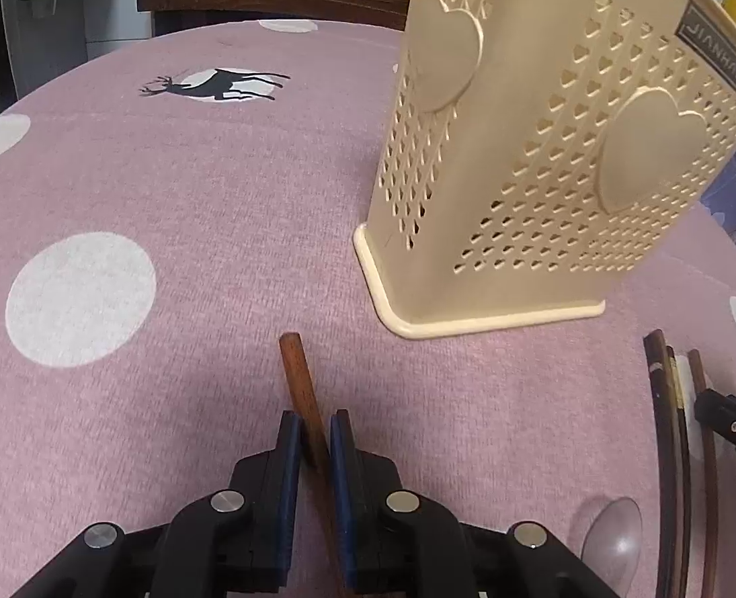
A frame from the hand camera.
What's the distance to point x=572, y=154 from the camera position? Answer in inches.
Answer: About 3.9 inches.
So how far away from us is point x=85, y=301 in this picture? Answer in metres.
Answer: About 0.135 metres.
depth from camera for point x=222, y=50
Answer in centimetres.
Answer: About 31.1 centimetres.
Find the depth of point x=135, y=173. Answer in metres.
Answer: About 0.186 metres.
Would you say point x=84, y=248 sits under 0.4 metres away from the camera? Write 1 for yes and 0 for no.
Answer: 1
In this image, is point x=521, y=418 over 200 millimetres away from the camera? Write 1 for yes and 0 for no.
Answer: 0
